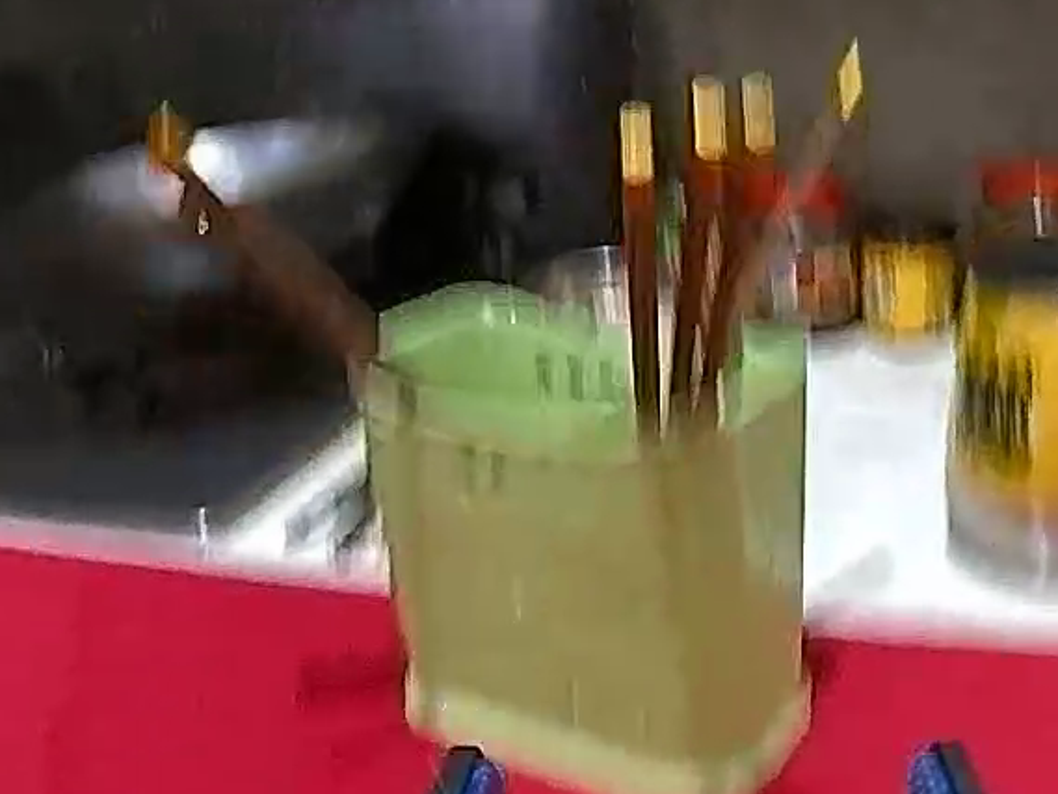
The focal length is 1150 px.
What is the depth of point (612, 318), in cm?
75.4
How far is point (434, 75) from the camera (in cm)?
84.2
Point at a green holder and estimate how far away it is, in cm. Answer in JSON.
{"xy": [595, 586], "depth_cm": 34.4}
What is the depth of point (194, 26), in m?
0.863
